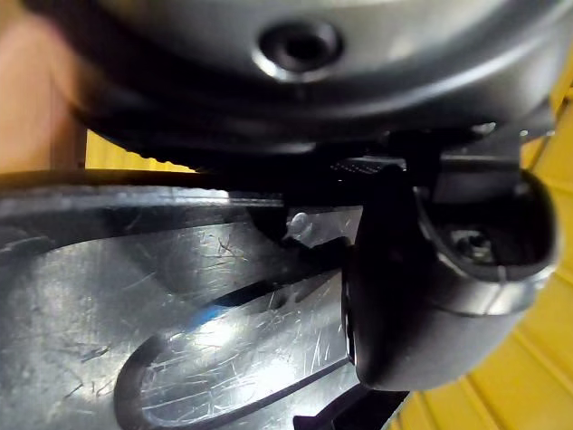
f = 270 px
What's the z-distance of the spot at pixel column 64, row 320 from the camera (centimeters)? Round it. 7
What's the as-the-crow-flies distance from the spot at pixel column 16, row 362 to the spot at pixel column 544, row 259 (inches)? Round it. 4
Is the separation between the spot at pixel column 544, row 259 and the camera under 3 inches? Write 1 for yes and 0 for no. 1
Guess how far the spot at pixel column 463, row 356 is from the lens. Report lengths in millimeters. 59
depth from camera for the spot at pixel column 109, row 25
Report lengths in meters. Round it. 0.04
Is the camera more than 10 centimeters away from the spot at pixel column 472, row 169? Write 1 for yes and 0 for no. 0
